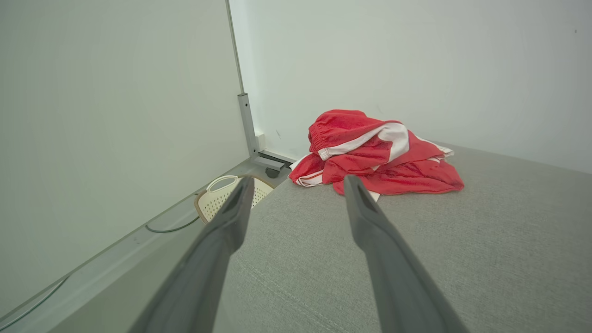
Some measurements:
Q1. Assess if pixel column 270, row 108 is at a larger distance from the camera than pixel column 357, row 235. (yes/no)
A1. Yes.

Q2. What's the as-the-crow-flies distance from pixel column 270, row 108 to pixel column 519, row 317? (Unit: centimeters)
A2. ~96.9 centimetres

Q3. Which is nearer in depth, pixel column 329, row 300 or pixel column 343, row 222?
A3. Pixel column 329, row 300 is nearer.

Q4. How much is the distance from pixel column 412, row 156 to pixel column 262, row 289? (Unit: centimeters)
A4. Approximately 32.5 centimetres.

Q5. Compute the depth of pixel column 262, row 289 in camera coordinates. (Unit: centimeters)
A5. 27.1 centimetres.

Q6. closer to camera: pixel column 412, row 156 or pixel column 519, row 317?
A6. Pixel column 519, row 317 is closer.

